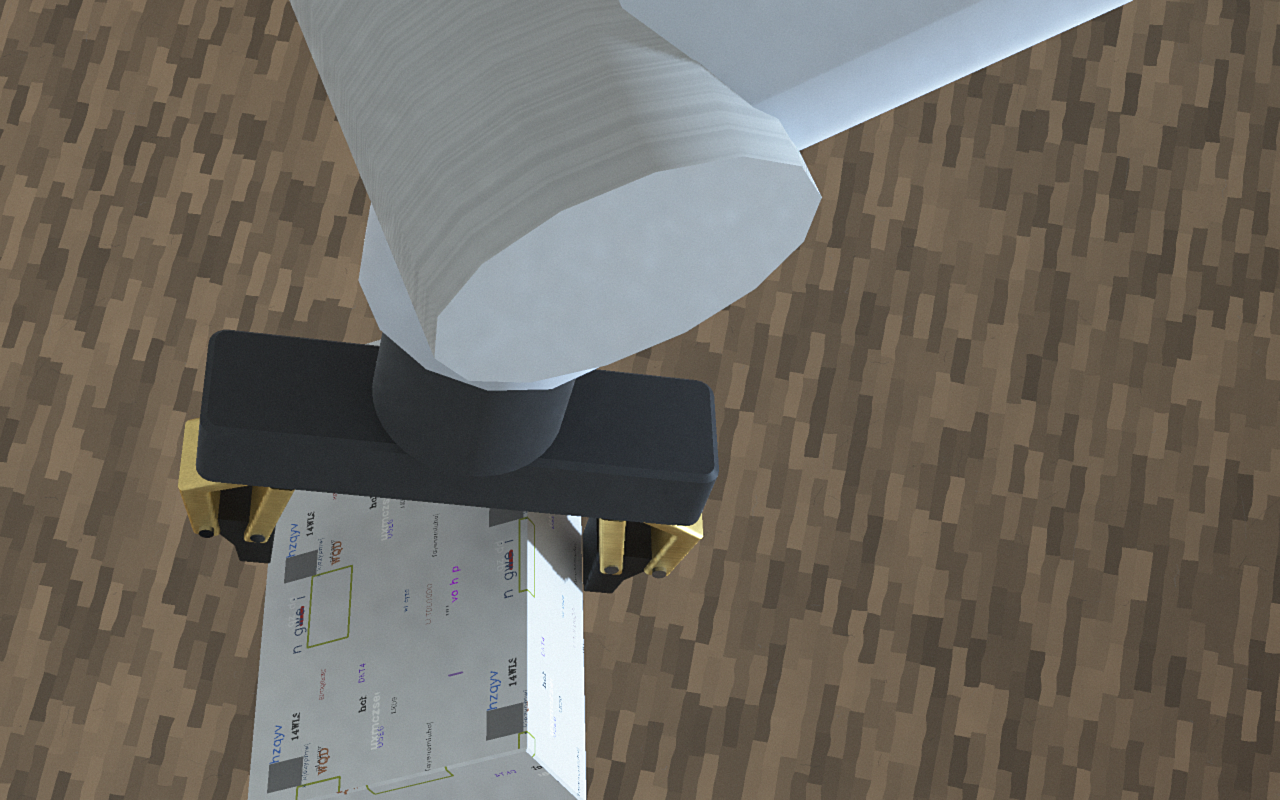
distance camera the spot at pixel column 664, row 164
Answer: Depth: 44.4cm.
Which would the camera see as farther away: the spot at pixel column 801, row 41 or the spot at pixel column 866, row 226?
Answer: Probably the spot at pixel column 866, row 226.
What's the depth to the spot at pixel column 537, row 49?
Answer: That's 45.4cm.
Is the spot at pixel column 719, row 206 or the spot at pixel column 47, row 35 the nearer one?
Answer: Looks like the spot at pixel column 719, row 206.
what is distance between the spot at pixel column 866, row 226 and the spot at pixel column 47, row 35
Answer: It's about 88.7cm.
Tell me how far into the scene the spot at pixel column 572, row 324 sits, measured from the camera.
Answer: That's 49.8cm.
